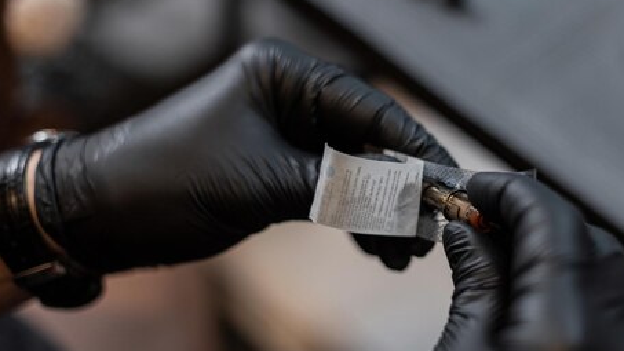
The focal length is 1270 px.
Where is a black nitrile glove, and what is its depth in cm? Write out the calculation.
Pixel: (218, 164)
Endpoints: (40, 214), (400, 110)
Size in pixels = sqrt((400 - 40)^2 + (214 - 110)^2) = 375 px
Physical size ≈ 17.8 cm
Depth = focal length * physical size / size in pixels = 1270 * 17.8 / 375 = 60.3 cm
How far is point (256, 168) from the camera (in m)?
0.592
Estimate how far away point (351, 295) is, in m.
0.958
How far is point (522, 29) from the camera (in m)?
0.746
